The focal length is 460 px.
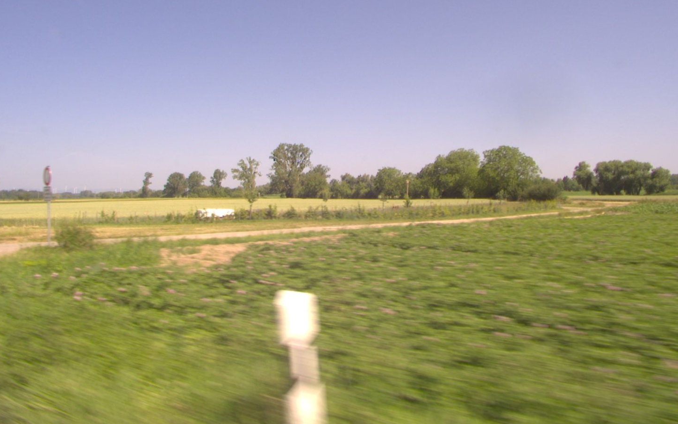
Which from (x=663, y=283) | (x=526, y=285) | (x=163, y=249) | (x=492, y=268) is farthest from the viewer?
(x=163, y=249)

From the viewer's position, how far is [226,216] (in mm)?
38323

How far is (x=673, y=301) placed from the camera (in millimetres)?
7273

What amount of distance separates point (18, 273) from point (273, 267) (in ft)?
17.4

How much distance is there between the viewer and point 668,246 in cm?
1611

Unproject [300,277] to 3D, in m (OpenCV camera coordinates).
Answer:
(-0.76, 1.21, 8.89)

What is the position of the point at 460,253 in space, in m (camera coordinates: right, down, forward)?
(3.46, 1.13, 13.28)

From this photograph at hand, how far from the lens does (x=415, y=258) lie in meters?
11.7

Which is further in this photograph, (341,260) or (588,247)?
(588,247)

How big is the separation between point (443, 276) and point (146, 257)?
891 centimetres

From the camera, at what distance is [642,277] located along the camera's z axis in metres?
9.44

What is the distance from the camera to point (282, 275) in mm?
9316

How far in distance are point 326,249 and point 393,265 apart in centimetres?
389

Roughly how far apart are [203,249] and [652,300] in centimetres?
1364

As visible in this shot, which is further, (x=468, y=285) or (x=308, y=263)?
(x=308, y=263)

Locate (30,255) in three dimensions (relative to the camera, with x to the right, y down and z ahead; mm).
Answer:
(-7741, 1063, 11326)

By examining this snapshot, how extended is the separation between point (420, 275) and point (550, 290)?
222 centimetres

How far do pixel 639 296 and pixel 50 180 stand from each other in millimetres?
15920

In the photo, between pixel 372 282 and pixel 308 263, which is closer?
pixel 372 282

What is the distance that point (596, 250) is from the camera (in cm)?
1491

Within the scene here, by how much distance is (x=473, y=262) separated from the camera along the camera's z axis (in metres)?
11.0

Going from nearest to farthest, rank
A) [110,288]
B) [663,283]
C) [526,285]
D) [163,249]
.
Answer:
[110,288]
[526,285]
[663,283]
[163,249]

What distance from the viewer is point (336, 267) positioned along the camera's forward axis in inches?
374
